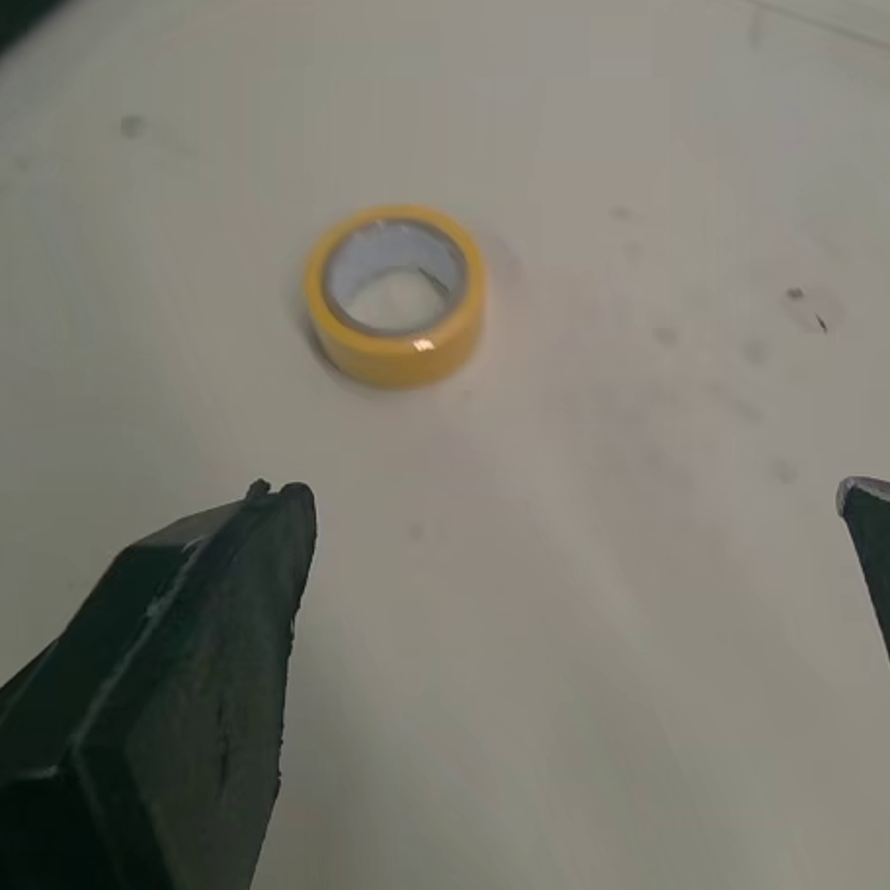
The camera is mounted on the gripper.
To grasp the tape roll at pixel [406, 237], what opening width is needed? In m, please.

0.044 m

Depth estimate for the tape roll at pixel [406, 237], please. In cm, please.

21.1 cm

